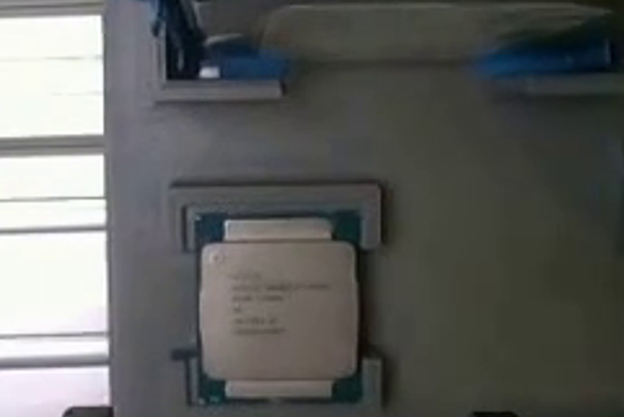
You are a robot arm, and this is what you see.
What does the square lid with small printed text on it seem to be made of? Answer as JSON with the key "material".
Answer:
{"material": "metal"}
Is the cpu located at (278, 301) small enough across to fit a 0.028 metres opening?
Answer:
Nope
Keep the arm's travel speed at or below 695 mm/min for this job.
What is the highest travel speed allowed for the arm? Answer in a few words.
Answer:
695 mm/min
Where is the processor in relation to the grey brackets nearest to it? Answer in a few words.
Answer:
Between the grey brackets
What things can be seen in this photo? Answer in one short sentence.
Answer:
There is a computer processor, grey corner brackets, a grey surface, blurry blue parts at the top and a bright striped area on the left.
